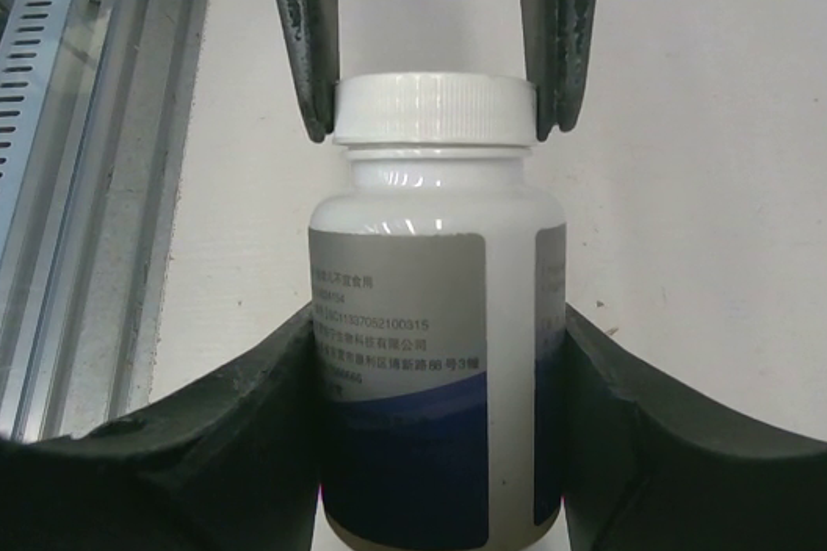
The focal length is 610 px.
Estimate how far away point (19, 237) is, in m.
0.33
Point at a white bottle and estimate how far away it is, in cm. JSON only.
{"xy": [437, 262], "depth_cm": 9.9}
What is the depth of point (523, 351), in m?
0.11
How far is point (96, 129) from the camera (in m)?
0.36
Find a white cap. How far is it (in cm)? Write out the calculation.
Pixel: (395, 107)
Opposite edges: (336, 108), (535, 110)
Apparent size = √((535 − 336)² + (110 − 108)²) = 199 px
Real size ≈ 3.6 cm
Depth = focal length × real size ÷ apparent size = 610 × 3.6 ÷ 199 = 11.0 cm
